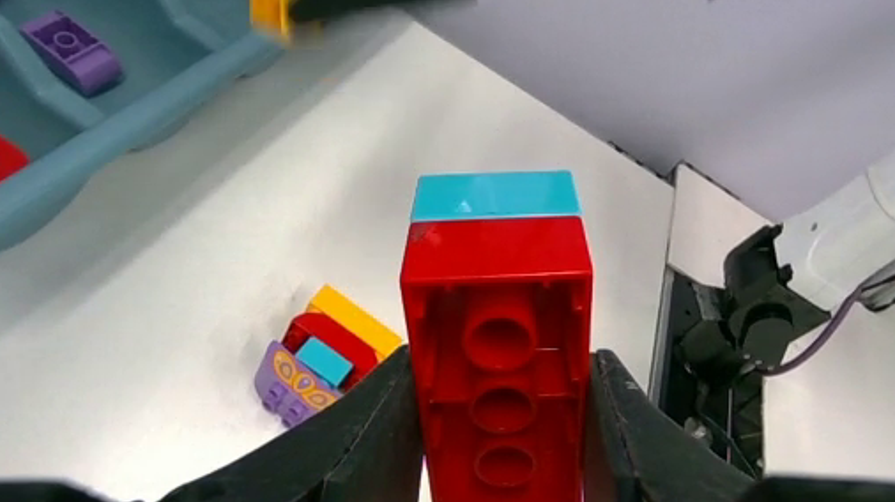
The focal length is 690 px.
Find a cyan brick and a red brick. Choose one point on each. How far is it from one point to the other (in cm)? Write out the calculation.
Cyan brick: pixel (494, 197), depth ≈ 13.0 cm
Red brick: pixel (499, 391), depth ≈ 13.0 cm
Difference across the image ≈ 3.6 cm
Depth difference = 13.0 - 13.0 = 0.0 cm
Total distance = sqrt(difference across the image^2 + depth difference^2) = sqrt(3.6^2 + 0.0^2) = 3.6 cm
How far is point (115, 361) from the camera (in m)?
0.392
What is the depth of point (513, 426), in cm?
13.0
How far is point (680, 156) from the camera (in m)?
0.834
